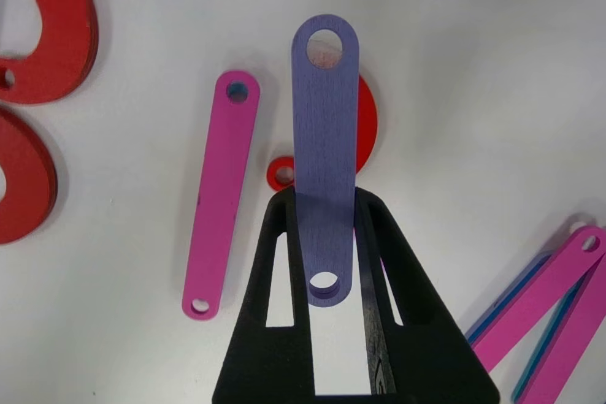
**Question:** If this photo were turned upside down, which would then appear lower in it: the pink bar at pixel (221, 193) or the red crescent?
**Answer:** the red crescent

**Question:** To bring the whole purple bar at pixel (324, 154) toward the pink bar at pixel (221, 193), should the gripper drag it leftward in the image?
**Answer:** yes

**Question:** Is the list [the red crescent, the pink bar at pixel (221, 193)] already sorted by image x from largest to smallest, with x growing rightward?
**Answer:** yes

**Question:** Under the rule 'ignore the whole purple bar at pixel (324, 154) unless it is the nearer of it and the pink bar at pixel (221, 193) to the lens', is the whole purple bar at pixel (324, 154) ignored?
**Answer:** no

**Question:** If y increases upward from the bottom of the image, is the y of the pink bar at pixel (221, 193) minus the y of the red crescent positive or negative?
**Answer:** negative

